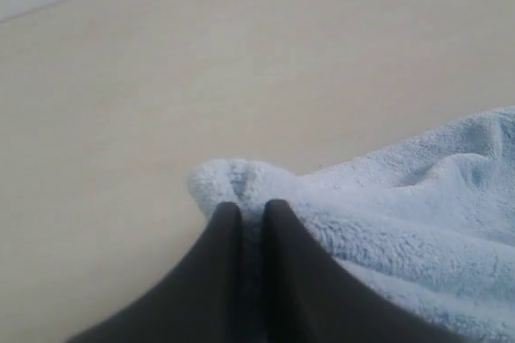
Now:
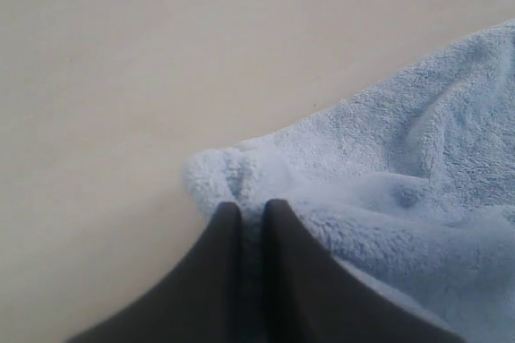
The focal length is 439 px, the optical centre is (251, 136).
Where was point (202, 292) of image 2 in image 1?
on the gripper
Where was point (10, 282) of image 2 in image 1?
[27, 308]
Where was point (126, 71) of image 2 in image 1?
[151, 118]
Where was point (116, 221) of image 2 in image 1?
[131, 258]
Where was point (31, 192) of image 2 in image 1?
[54, 224]
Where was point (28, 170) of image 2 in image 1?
[53, 203]
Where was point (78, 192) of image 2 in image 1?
[98, 228]
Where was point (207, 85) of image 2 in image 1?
[224, 139]
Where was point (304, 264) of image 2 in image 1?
on the gripper
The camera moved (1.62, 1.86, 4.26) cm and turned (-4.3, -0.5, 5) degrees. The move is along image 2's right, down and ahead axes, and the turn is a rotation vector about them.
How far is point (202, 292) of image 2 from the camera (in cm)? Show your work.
Same point in image 1: it moves with the camera, so can't triangulate
Depth: about 7.2 cm
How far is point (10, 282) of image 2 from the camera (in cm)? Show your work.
Same point in image 1: (27, 308)
Lens distortion: small
With the camera's turn undone = (27, 308) rotated by (4.3, 0.5, -5) degrees = (52, 288)
Disparity in x = 52 - 10 = 42 px
Pixels from centre = 52 - 251 = -199 px
Depth = (focal length * move right - pixels from centre * move ahead) / disparity = (439 * 1.62 - (-199) * 4.26) / 42 = (711.18 - (-847.74)) / 42 = 1558.92 / 42 = 37.1 cm
